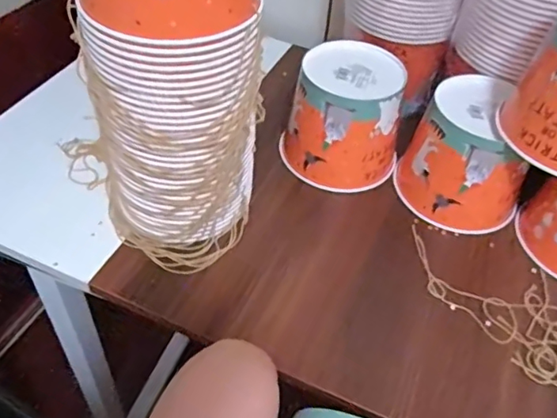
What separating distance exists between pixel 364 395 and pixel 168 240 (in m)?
0.275

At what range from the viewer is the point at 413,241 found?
0.664 metres

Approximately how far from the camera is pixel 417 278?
62.8cm

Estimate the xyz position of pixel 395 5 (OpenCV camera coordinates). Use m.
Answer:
(0.154, -0.269, 0.711)

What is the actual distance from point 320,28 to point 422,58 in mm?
263

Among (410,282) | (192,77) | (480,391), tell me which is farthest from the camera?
(410,282)

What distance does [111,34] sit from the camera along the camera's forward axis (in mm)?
471

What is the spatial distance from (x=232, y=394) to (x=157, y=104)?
26.6cm

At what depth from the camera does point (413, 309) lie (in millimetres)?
598

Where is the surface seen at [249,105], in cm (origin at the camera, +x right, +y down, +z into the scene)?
(-2.9, -10.5, 54.8)

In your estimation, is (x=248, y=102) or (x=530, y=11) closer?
(x=248, y=102)

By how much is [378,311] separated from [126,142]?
324mm

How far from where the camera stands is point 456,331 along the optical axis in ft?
1.906

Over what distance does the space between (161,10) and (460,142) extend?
14.30 inches

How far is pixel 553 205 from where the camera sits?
2.051 feet

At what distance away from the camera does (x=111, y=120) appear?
1.737 feet

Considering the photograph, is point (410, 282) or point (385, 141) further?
point (385, 141)

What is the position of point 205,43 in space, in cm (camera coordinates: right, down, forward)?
(-6.3, -14.3, 46.5)

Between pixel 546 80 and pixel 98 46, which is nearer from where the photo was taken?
pixel 98 46

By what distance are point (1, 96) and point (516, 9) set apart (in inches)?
33.39

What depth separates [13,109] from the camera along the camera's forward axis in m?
0.779

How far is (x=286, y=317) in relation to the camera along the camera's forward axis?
0.582 metres

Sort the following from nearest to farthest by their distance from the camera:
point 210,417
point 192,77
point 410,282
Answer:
point 210,417, point 192,77, point 410,282
